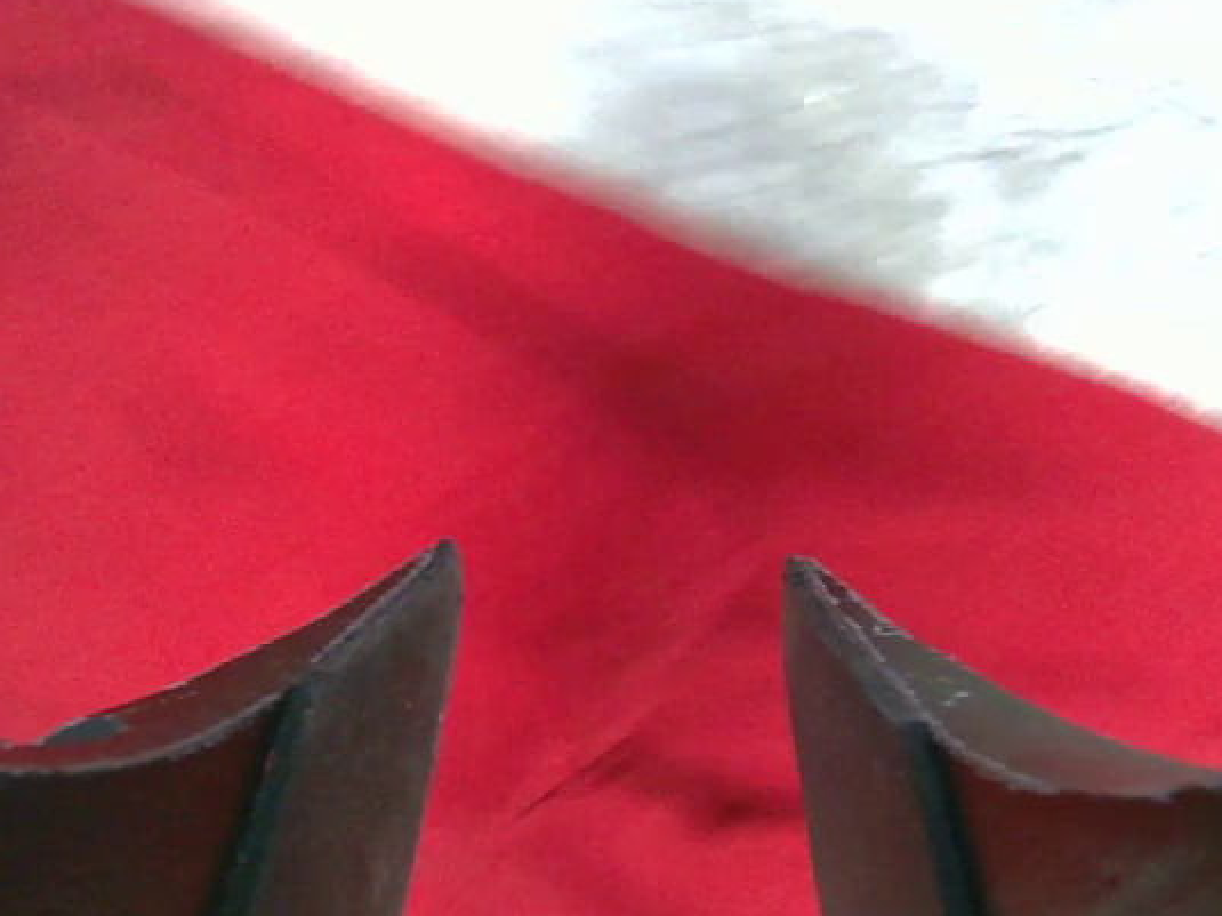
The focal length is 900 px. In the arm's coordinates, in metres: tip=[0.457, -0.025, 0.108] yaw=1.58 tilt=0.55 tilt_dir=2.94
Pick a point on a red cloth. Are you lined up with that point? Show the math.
Red cloth: at (259, 341)
Going straight down, the gripper lands at: (593, 429)
Gap right in the image ≈ -0.079 m
Gap up in the image ≈ 0.023 m
Image right, in the arm's axes = (cos(yaw), sin(yaw)) = (cos(1.58), sin(1.58)) = (-0.009, 1.000)
Image up, in the arm's axes = (-sin(yaw), cos(yaw)) = (-1.000, -0.009)
Move = gap right * image right + gap up * image up = -0.079 * (-0.009, 1.000) + 0.023 * (-1.000, -0.009) = (-0.022, -0.079) m
Target = tip + move = (0.457, -0.025) + (-0.022, -0.079) = (0.435, -0.104) m
Length of the move = sqrt((-0.022)^2 + (-0.079)^2) = 0.082 m
Lined up (within 0.02 m)? 0.082 >= 0.02, so no
